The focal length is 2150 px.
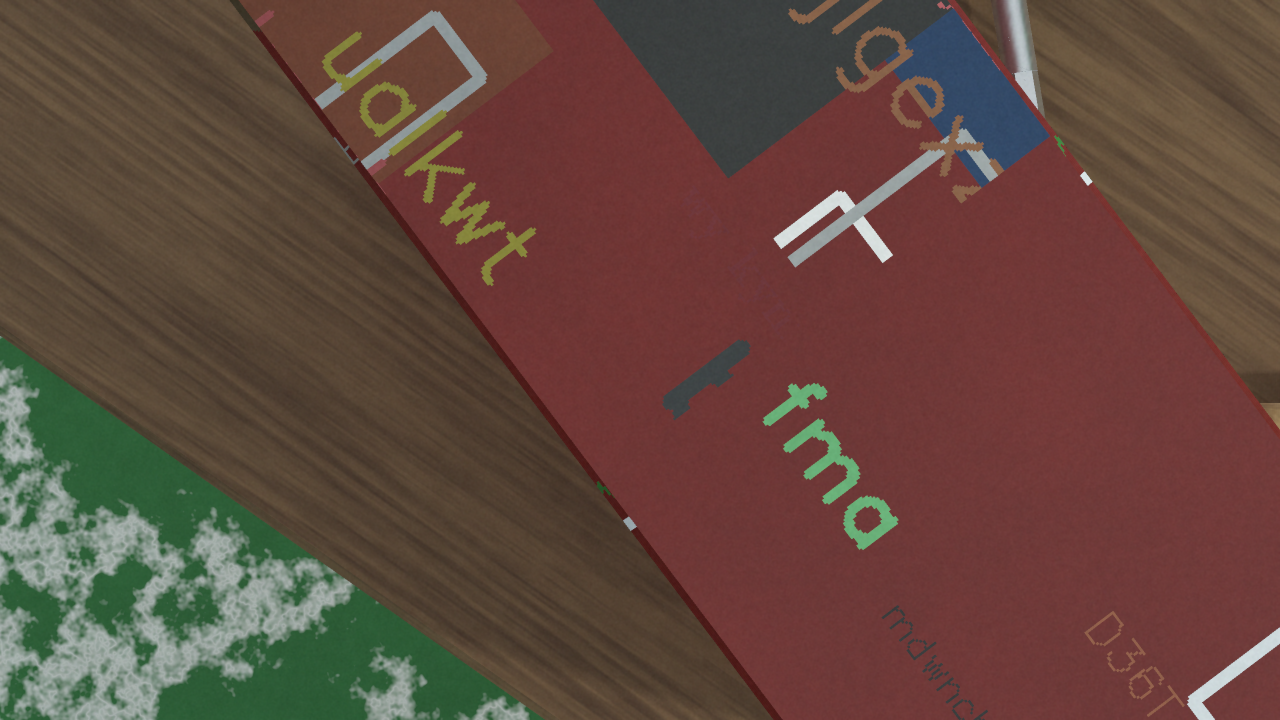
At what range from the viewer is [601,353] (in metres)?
0.221

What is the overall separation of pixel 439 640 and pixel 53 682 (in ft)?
2.260

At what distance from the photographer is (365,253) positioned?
16.75 inches

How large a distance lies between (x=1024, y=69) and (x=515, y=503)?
130 mm

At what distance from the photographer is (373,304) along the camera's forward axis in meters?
0.425

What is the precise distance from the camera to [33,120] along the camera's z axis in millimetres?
425

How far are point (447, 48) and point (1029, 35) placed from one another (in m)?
0.215

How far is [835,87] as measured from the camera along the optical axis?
22.1cm

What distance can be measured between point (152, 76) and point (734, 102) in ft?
0.762

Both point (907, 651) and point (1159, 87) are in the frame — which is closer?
point (907, 651)

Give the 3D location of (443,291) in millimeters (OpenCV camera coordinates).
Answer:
(-39, -14, 425)

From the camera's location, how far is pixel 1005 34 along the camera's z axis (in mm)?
411

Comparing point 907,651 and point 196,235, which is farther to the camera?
point 196,235

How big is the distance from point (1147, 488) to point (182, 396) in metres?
0.249

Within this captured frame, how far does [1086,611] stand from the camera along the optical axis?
0.221 metres

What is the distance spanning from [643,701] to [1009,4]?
15.3 cm

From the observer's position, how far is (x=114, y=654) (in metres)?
1.060

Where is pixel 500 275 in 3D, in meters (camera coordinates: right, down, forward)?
(-0.014, -0.009, 0.221)

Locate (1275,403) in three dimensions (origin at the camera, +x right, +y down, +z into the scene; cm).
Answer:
(12.2, 0.8, 41.1)

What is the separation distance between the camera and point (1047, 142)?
22.1 cm

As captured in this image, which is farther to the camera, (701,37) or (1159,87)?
(1159,87)
